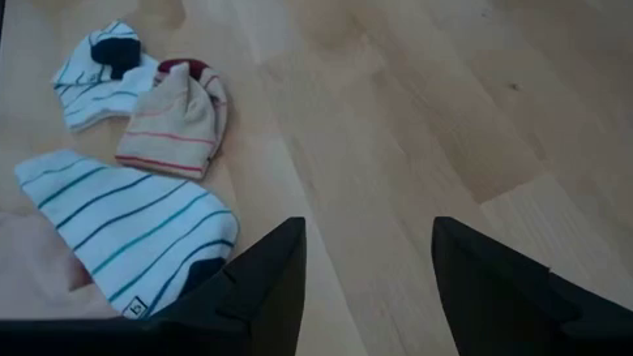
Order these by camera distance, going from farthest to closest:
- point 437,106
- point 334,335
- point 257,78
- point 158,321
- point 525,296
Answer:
point 257,78, point 437,106, point 334,335, point 525,296, point 158,321

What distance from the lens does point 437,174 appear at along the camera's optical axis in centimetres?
24.5

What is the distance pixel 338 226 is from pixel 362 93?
0.10m

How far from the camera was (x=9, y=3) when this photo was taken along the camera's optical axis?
485mm

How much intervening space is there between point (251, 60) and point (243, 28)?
4.1cm

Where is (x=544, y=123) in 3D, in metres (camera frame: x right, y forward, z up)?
(0.133, 0.241, 0.032)

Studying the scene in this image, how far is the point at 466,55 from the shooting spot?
278 mm

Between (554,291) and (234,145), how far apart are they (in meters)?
0.25

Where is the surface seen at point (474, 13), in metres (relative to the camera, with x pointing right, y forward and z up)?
(0.112, 0.292, 0.117)

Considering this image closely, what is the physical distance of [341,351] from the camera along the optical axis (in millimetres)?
216

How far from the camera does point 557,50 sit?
0.26 meters

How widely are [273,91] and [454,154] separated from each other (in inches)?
5.44

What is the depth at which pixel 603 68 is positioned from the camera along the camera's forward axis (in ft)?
0.81

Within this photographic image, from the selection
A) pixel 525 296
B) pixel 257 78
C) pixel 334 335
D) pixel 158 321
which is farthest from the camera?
pixel 257 78

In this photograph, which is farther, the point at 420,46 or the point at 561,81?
the point at 420,46

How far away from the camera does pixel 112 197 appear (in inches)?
10.47

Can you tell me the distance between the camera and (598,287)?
7.74 inches

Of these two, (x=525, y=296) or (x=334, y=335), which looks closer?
(x=525, y=296)

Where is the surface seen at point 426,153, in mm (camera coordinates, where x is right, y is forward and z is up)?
(66, 253, 15)

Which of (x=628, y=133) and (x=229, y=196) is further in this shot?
(x=229, y=196)

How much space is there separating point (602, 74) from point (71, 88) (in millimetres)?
401

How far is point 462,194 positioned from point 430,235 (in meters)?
0.03

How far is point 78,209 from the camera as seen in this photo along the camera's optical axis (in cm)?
25.5
